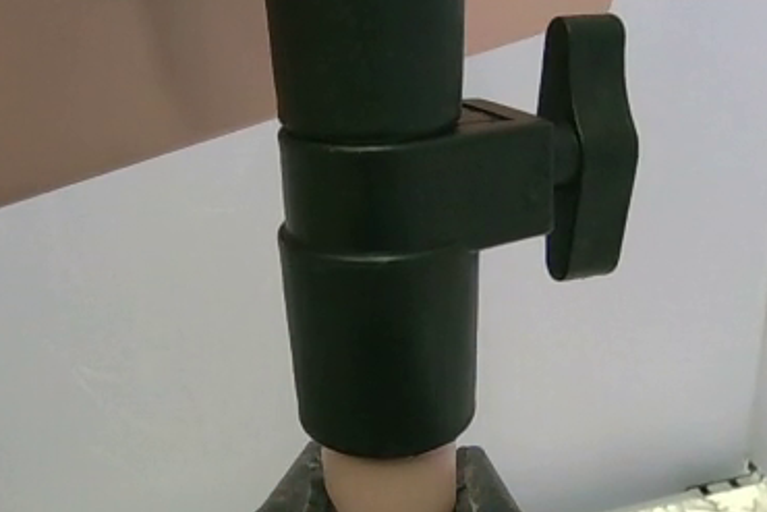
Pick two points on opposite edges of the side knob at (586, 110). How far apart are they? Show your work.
Real size ≈ 3.7 cm
Opposite edges: (580, 15), (597, 274)
Size in the image = √((597 - 580)² + (274 - 15)²) = 260 px
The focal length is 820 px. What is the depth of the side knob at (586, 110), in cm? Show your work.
Distance from the camera = focal length × real size / size in the image = 820 × 3.7 / 260 = 11.7 cm
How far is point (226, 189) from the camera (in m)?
0.542
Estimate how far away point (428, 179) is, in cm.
9.1
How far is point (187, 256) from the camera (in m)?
0.556
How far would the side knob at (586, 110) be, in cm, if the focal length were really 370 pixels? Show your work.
Distance from the camera = focal length × real size / size in the image = 370 × 3.7 / 260 = 5.3 cm
